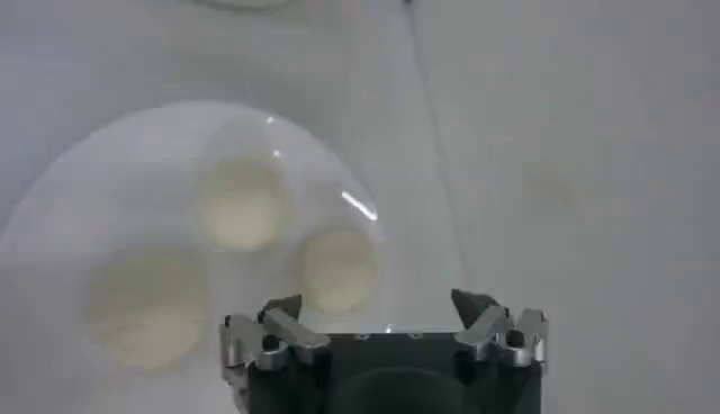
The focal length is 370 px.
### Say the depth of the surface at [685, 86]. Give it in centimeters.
That's 34.0cm.

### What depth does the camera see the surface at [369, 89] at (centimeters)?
It's roughly 47.9cm from the lens.

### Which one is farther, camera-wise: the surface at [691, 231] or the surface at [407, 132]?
The surface at [407, 132], it's more distant.

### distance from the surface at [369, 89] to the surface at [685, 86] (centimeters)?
Just about 32.8cm.

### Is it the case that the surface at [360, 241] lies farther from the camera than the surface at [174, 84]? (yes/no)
yes

